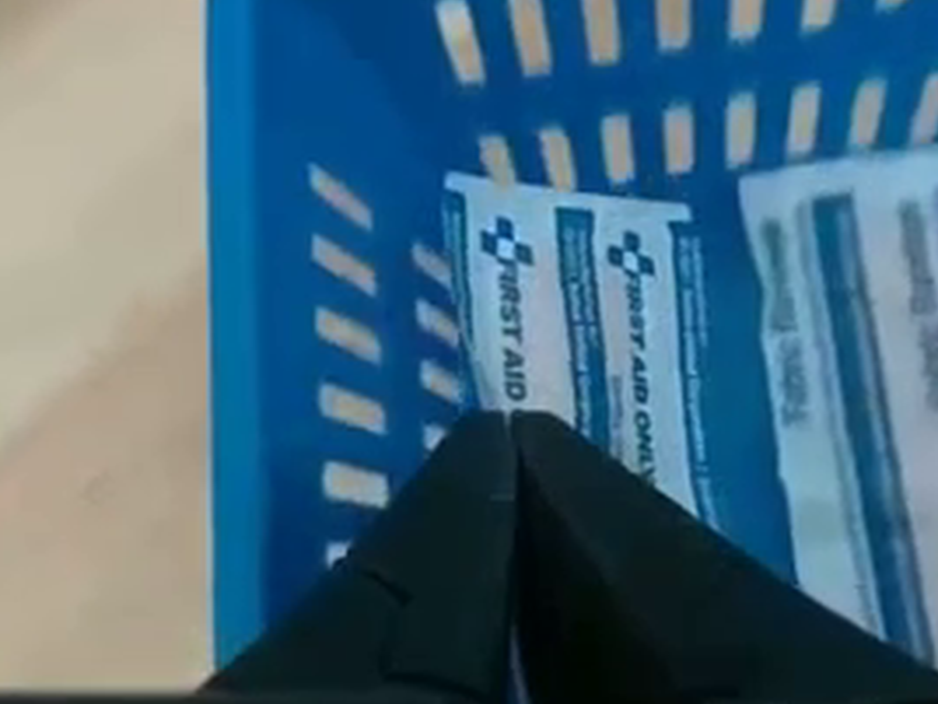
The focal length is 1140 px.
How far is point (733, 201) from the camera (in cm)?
15.1
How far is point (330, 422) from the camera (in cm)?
10.9
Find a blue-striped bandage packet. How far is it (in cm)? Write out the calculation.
Pixel: (579, 264)
Opposite edges: (470, 344), (705, 344)
Size in pixels = 705 − 470 = 235 px
Physical size ≈ 3.0 cm
Depth = focal length × physical size ÷ size in pixels = 1140 × 3.0 ÷ 235 = 14.6 cm
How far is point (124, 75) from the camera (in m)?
0.196
